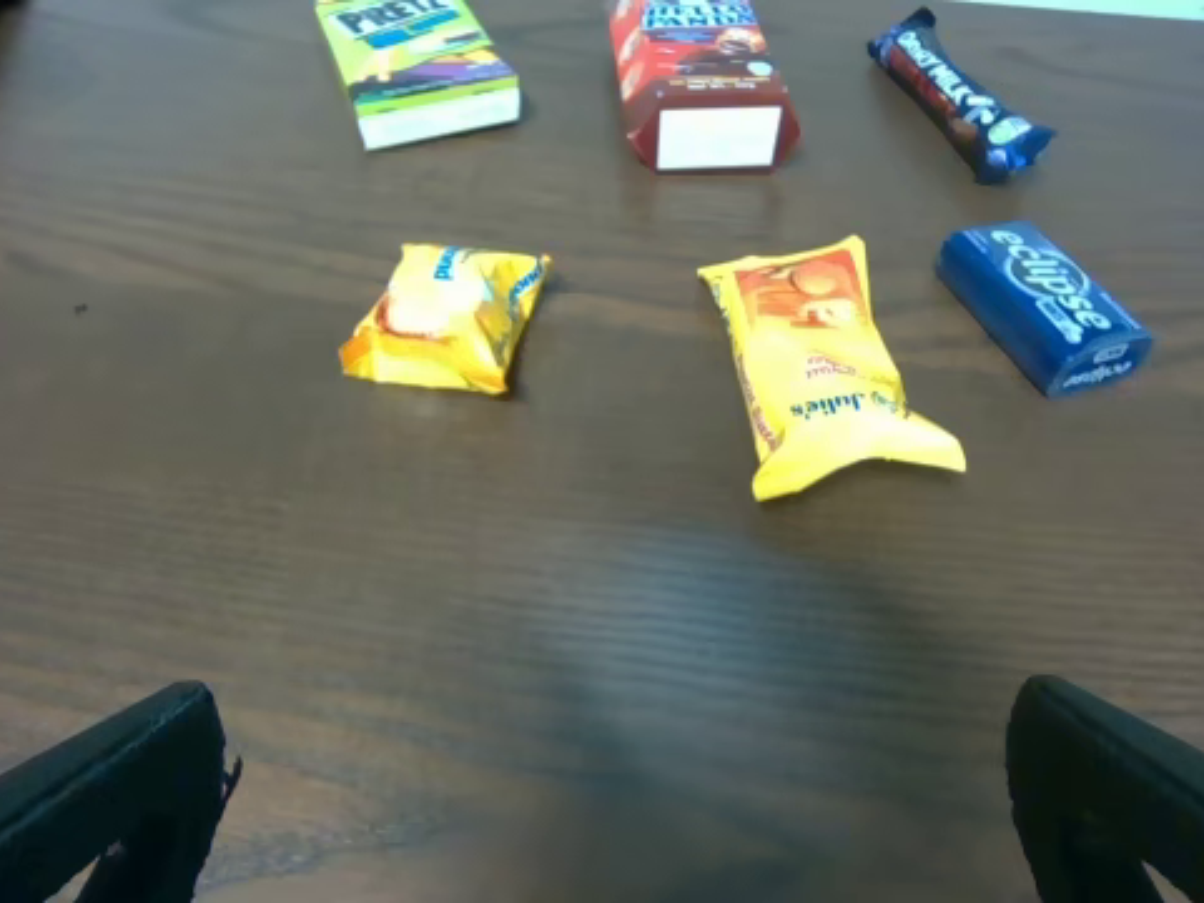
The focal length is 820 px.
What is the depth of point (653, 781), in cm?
20.8
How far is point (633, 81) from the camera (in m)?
0.384
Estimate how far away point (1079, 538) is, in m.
0.259
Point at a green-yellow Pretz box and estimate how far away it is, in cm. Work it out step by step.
Position in the image: (427, 79)
Endpoints: (342, 76), (490, 46)
Size in pixels = √((490 − 342)² + (76 − 46)²) = 151 px
Real size ≈ 7.3 cm
Depth = focal length × real size / size in pixels = 820 × 7.3 / 151 = 39.6 cm
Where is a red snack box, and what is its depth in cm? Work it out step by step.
Position in the image: (706, 109)
Endpoints: (619, 86), (785, 82)
Size in pixels = √((785 − 619)² + (86 − 82)²) = 166 px
Real size ≈ 7.8 cm
Depth = focal length × real size / size in pixels = 820 × 7.8 / 166 = 38.5 cm
